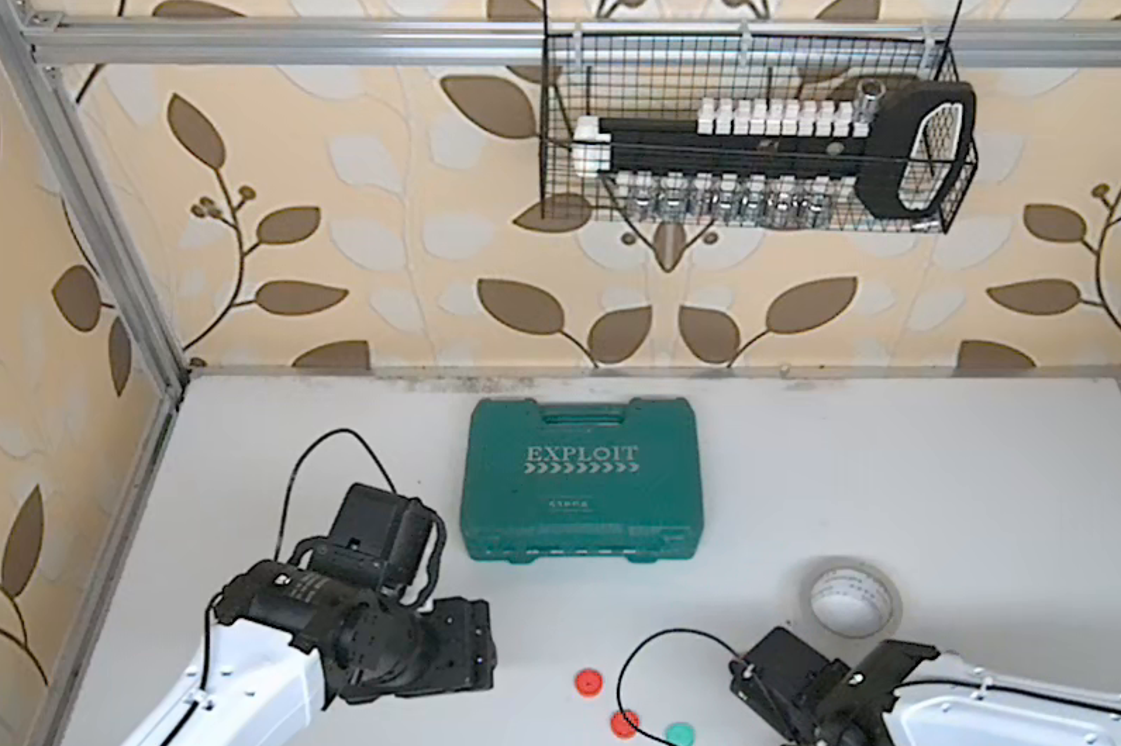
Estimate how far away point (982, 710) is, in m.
0.589
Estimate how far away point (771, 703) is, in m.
0.736
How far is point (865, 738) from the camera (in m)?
0.654
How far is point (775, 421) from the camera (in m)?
1.175
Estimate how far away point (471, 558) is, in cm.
105.7
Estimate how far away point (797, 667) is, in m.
0.743
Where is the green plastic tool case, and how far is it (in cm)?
(624, 482), 107.5 cm
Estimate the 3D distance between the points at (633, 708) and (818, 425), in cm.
40.6
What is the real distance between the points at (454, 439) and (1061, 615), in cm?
63.8
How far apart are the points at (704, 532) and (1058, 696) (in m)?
0.532
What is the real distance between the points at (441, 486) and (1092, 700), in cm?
69.6
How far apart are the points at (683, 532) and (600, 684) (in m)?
0.172
